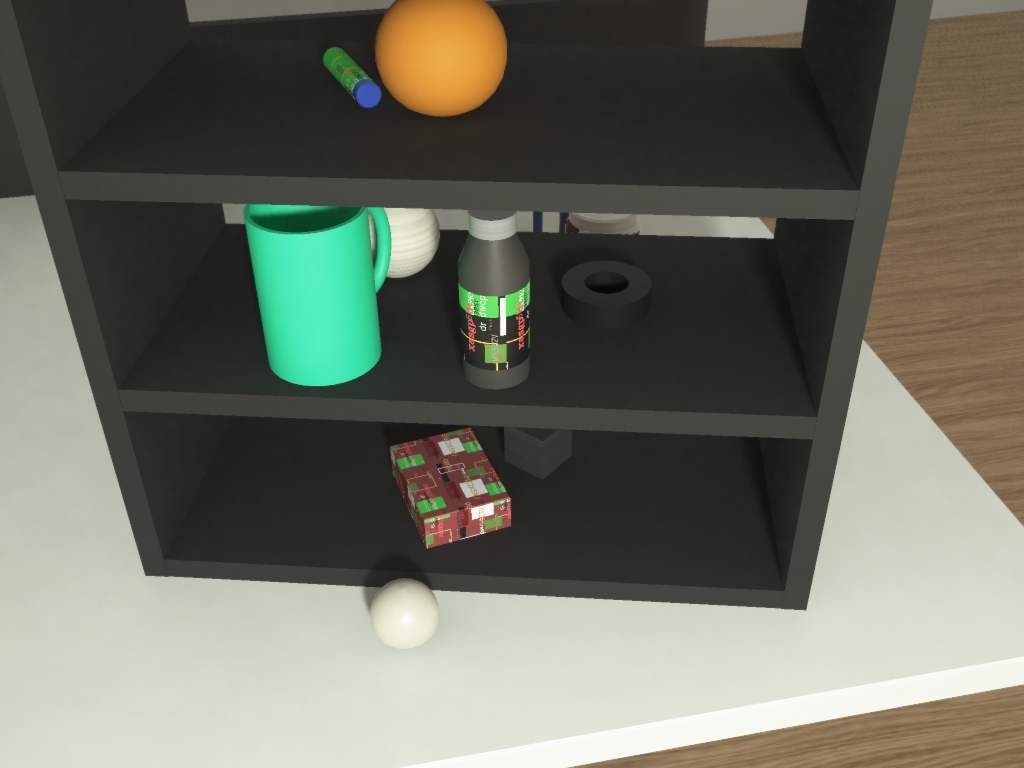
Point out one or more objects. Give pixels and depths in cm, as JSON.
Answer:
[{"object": "bottle", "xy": [494, 301], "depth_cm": 66.8}, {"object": "marker", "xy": [352, 77], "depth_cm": 70.0}]

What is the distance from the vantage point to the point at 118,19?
27.27 inches

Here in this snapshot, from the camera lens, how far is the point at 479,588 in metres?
0.791

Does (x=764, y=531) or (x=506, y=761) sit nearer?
(x=506, y=761)

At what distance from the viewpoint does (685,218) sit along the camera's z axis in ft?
4.202

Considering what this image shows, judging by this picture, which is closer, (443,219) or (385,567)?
(385,567)

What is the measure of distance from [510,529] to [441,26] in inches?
14.71

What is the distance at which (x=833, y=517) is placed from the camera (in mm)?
855

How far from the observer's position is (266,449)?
35.64 inches

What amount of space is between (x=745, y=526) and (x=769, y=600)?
67 millimetres

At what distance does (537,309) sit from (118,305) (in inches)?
11.29

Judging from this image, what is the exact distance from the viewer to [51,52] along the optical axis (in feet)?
2.003

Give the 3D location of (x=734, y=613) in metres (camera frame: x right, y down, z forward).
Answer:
(0.159, 0.164, 0.774)

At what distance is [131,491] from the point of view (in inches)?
30.04

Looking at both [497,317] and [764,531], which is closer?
[497,317]

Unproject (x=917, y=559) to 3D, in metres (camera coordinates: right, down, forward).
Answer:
(0.305, 0.132, 0.816)

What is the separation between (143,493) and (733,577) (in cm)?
42.3

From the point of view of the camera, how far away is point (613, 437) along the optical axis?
0.913 metres
